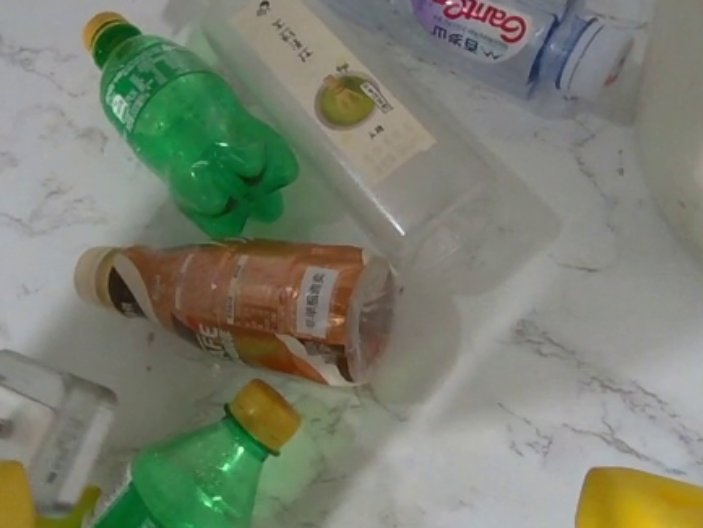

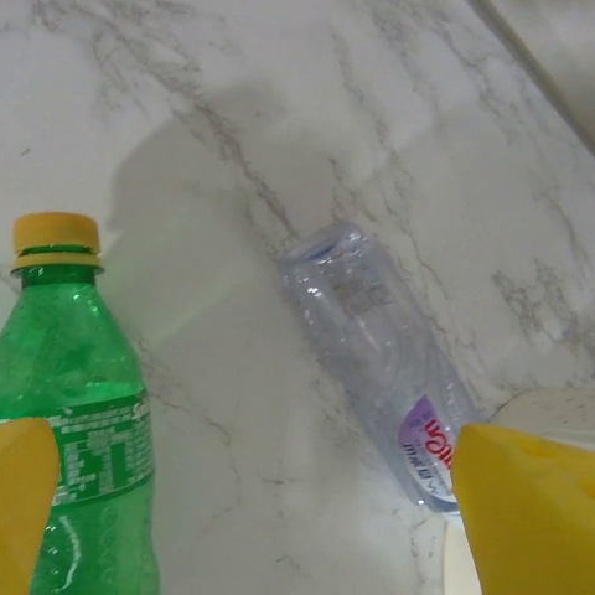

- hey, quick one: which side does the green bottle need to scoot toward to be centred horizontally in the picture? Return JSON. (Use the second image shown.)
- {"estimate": "right"}
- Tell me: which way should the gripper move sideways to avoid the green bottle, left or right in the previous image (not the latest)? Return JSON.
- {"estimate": "right"}
